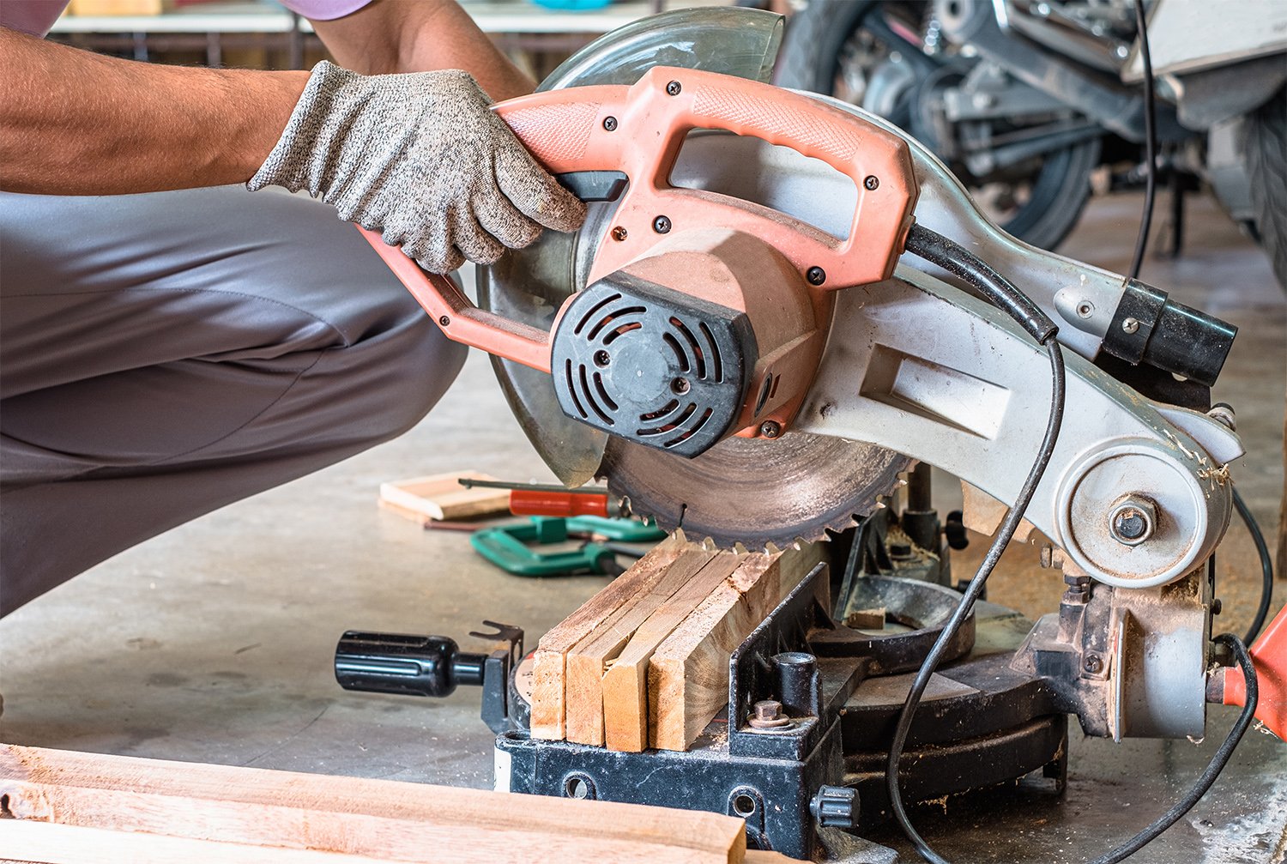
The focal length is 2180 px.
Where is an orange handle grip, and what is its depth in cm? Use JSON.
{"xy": [648, 167], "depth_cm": 120.6}
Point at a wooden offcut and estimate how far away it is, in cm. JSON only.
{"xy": [582, 627], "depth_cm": 127.9}
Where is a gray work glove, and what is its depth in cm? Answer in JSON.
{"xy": [419, 166], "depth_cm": 122.6}
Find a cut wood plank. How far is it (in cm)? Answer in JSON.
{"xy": [715, 644], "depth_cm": 125.5}
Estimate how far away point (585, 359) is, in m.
1.153
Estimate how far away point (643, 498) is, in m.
1.352
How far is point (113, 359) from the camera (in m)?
1.464
